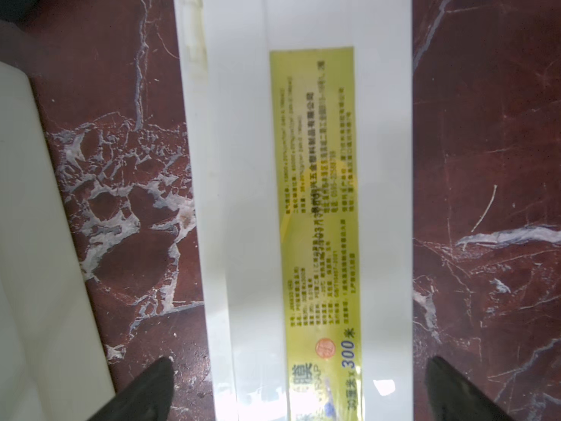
the yellow label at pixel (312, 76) ahead of fingertips along the tool axis: 43 millimeters.
Up/down (gripper camera) from the gripper axis to the yellow label: Up.
TCP lateral offset to the yellow label: 4 millimeters right.
